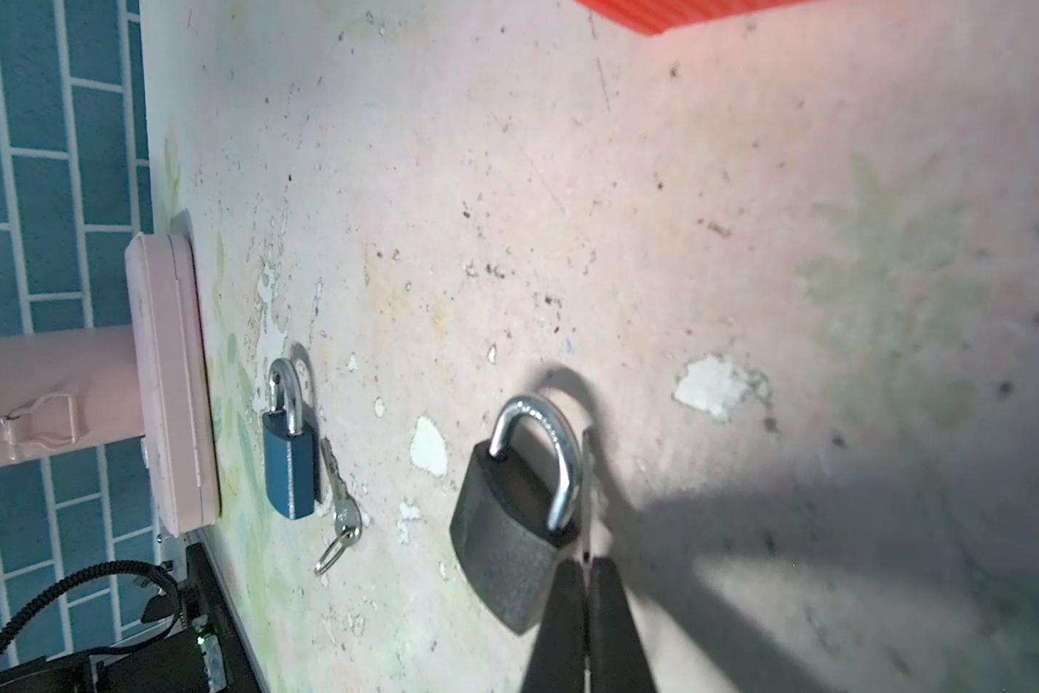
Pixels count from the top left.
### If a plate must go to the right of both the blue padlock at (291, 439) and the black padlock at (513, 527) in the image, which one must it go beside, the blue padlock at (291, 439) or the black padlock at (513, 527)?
the black padlock

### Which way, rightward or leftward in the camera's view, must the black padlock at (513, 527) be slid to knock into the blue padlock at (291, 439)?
leftward

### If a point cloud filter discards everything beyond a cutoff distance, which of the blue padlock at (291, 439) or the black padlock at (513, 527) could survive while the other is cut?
the black padlock

